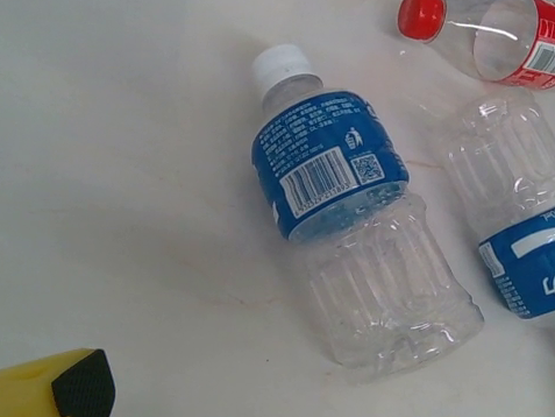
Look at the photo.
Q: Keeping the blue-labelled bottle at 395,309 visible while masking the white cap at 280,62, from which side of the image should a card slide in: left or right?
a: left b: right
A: a: left
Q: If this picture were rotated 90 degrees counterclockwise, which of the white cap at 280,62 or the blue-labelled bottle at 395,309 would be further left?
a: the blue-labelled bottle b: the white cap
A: b: the white cap
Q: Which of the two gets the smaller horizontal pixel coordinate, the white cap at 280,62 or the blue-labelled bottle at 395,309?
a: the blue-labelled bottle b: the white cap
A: b: the white cap
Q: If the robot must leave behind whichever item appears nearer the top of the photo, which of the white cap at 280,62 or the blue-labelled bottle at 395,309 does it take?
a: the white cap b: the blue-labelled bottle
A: b: the blue-labelled bottle
